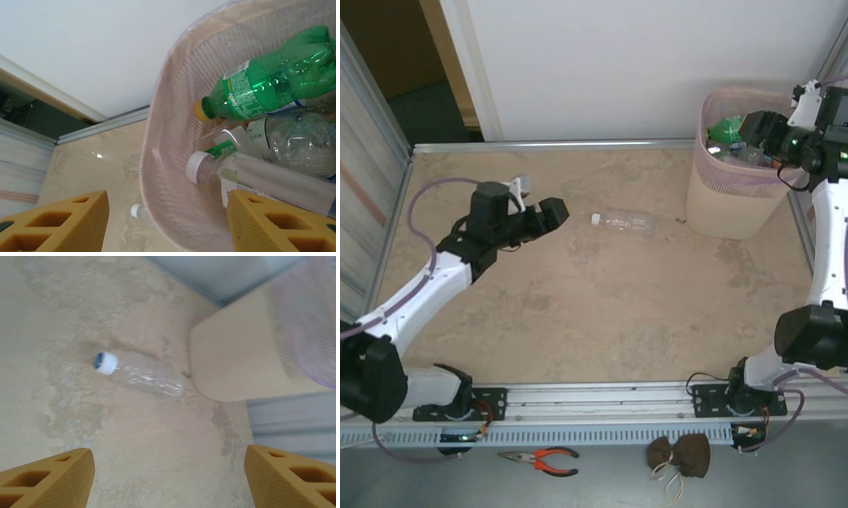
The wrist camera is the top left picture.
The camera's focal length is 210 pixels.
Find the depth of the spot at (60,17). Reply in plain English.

Close to 47.9 centimetres.

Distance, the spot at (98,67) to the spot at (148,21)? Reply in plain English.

It comes to 23.1 centimetres.

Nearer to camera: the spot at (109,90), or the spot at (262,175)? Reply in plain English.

I'd say the spot at (262,175).

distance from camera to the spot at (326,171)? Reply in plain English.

Maybe 18.7 centimetres.

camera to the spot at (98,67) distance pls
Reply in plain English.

Roughly 62.5 centimetres from the viewpoint.

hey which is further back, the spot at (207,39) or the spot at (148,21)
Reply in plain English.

Looks like the spot at (148,21).

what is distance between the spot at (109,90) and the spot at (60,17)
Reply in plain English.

It comes to 28.8 centimetres.

